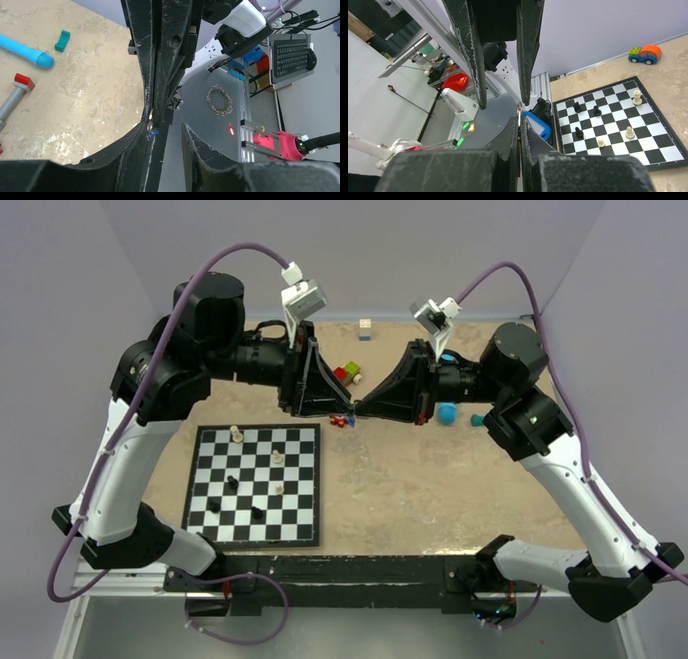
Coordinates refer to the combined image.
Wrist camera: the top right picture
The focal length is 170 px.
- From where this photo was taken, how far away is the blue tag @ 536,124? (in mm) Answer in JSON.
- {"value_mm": 597}
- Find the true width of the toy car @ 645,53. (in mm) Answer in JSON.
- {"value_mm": 62}
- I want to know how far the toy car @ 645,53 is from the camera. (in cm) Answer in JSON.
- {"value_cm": 62.9}
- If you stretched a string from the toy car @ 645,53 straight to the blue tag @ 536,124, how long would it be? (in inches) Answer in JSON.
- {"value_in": 18.8}
